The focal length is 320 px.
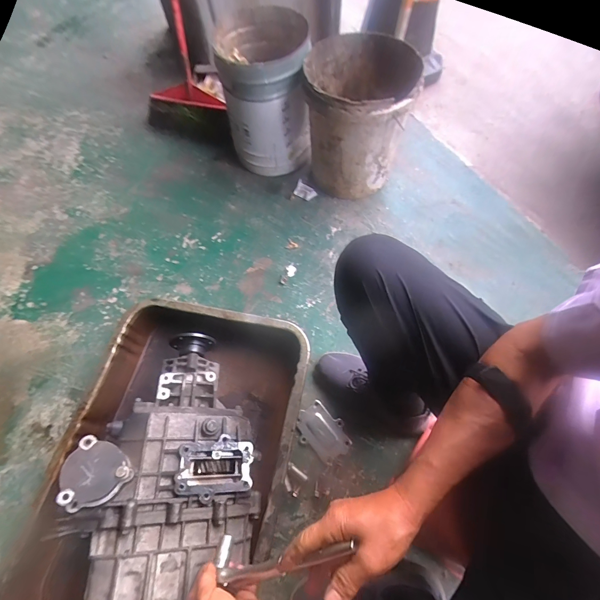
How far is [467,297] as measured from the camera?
39.2 cm

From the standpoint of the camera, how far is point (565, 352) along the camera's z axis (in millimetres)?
288

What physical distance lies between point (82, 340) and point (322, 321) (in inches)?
24.22

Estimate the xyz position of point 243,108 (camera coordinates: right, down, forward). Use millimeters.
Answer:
(-145, -493, 824)

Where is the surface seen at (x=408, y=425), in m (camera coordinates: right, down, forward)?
(0.237, 0.275, 0.699)

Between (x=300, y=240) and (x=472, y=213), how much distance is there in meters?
0.536

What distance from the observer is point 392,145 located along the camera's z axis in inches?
34.64

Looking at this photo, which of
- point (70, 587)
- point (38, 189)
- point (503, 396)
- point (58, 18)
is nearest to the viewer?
point (503, 396)

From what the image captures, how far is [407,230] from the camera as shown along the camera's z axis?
93.7 cm

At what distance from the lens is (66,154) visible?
1.100 metres

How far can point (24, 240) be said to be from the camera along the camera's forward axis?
947 millimetres

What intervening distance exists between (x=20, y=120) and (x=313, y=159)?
42.96 inches

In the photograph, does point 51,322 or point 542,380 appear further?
point 51,322

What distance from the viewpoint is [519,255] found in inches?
34.60

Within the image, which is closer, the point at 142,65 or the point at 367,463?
the point at 367,463

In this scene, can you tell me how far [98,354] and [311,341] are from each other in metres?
0.539

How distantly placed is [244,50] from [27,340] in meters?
0.985

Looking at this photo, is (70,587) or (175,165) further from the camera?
(175,165)

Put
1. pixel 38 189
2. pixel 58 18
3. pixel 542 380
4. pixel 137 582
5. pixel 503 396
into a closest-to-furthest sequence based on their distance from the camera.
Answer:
pixel 542 380 < pixel 503 396 < pixel 137 582 < pixel 38 189 < pixel 58 18

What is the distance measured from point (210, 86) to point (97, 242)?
0.712m

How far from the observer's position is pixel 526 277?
2.783 ft

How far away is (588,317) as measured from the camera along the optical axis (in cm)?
26.9

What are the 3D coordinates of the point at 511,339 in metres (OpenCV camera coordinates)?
(0.230, 0.042, 0.347)
